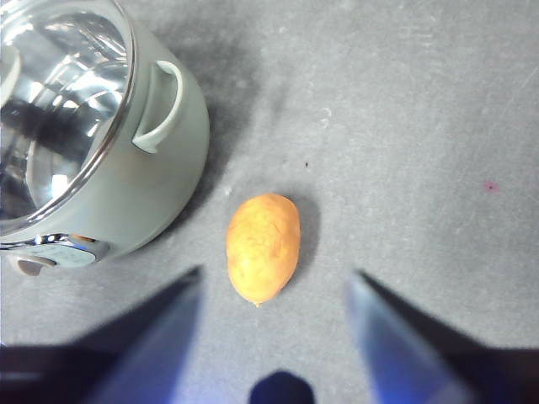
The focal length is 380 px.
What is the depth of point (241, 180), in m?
0.39
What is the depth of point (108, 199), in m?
0.30
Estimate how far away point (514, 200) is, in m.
0.30
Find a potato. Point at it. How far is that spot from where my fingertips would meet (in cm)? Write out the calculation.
Where the fingertips would meet: at (275, 274), depth ≈ 13.4 cm
Potato: at (263, 247), depth ≈ 30.1 cm
Forward = object depth − fingertip depth = 30.1 − 13.4 = 16.7 cm
Right of the fingertips ≈ -1.0 cm
Down from the fingertips ≈ 1.2 cm
Straight-line distance = √(forward² + right² + down²) = √(16.7² + (-1.0)² + 1.2²) = 16.8 cm
